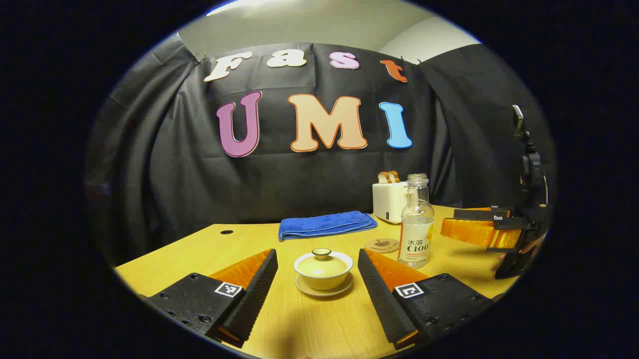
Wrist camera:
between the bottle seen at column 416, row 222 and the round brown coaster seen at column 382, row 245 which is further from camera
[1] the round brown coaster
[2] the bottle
1
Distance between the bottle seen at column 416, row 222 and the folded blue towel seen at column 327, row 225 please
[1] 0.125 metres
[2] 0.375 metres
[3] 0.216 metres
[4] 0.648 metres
2
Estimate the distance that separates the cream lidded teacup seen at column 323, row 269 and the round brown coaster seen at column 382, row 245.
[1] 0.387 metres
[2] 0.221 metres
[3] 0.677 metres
2
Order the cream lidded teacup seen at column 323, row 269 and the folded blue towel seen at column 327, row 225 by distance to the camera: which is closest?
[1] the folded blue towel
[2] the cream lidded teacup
2
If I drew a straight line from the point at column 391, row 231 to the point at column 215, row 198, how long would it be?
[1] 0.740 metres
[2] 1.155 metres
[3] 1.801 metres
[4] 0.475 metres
1
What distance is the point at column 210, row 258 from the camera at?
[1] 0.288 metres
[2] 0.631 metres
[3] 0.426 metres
1
